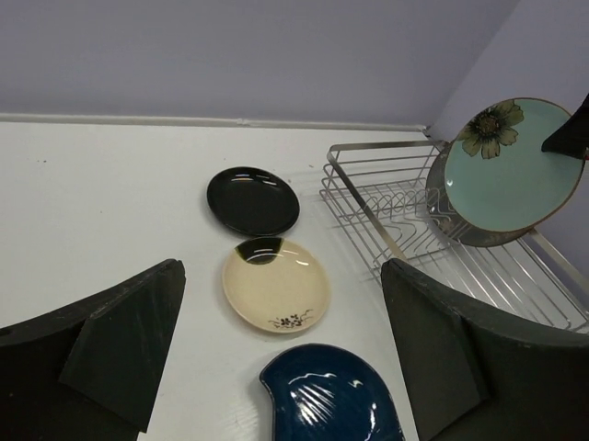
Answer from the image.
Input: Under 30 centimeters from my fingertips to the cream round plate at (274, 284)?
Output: No
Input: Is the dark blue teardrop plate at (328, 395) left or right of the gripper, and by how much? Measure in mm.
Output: 41 millimeters right
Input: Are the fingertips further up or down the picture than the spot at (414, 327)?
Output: Up
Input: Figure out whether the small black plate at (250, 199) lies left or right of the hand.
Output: Left
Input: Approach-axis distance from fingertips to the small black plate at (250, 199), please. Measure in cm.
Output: 32 centimeters
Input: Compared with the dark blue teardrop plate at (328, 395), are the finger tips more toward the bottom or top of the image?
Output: Top
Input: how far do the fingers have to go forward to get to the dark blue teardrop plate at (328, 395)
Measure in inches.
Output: 1 inch
